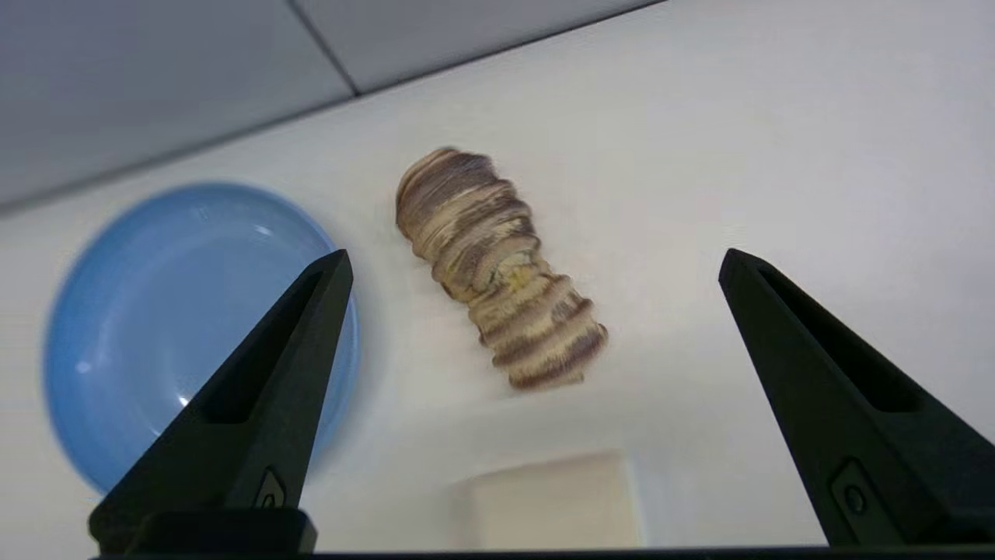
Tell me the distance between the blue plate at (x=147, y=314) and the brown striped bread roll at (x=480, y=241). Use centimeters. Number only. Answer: 23.7
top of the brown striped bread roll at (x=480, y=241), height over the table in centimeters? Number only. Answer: 4.5
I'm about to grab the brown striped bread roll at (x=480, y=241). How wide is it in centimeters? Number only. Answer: 5.6
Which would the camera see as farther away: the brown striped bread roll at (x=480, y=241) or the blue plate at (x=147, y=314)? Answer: blue plate
